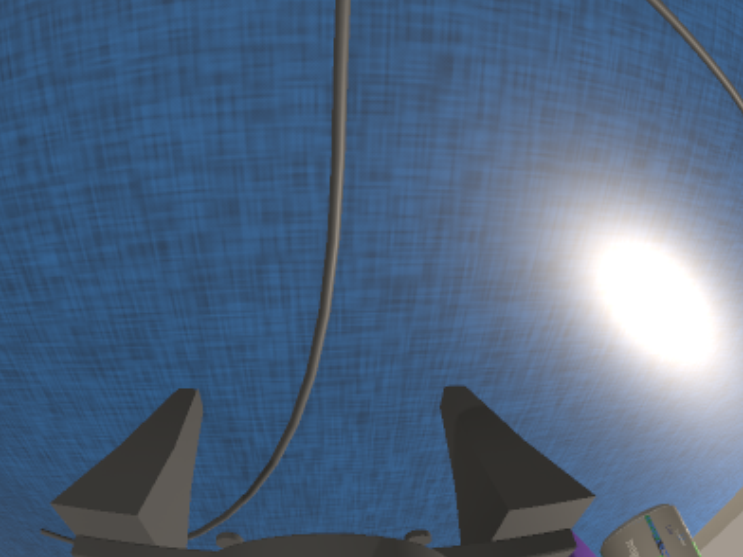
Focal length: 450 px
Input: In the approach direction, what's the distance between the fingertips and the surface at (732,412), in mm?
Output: 17mm
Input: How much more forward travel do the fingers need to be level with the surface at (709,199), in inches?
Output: 0.3in
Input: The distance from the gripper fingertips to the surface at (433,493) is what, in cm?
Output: 8.2cm
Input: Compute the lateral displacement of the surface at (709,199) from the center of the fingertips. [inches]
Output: right by 4.9in
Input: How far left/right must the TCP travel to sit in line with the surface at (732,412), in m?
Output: right by 0.234m
